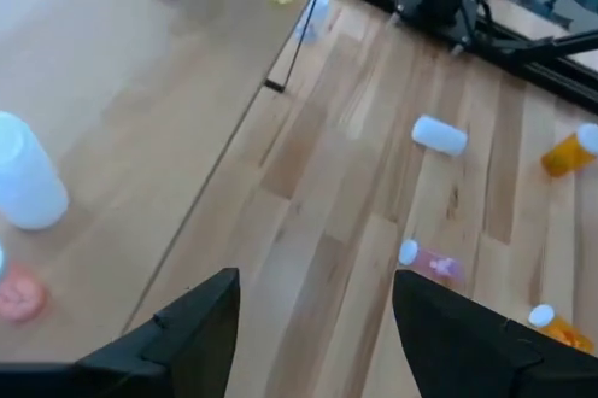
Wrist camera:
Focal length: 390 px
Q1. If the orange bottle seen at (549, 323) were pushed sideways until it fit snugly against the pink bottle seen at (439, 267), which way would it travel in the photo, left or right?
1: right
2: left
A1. 2

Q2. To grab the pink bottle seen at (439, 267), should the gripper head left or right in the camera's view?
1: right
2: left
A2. 1

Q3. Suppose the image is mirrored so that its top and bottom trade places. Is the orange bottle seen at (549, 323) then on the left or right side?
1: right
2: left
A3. 1

